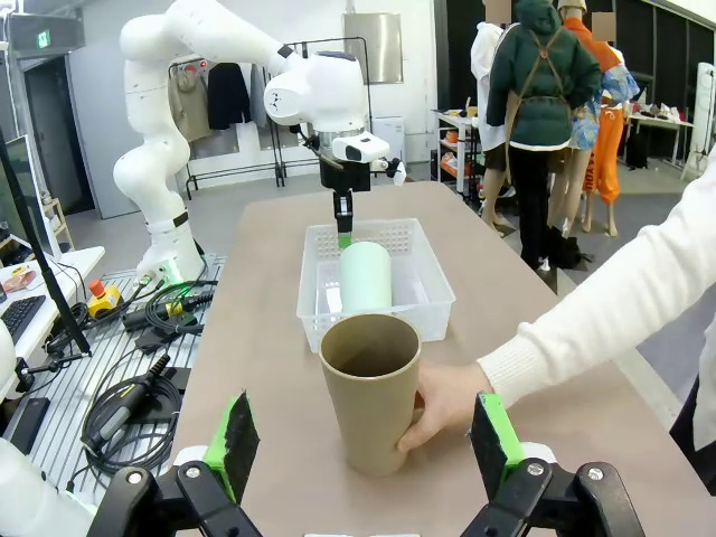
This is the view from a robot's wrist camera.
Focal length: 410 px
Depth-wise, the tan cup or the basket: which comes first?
tan cup
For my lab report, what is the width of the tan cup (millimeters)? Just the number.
71
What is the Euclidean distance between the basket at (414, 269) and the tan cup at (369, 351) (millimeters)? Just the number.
373
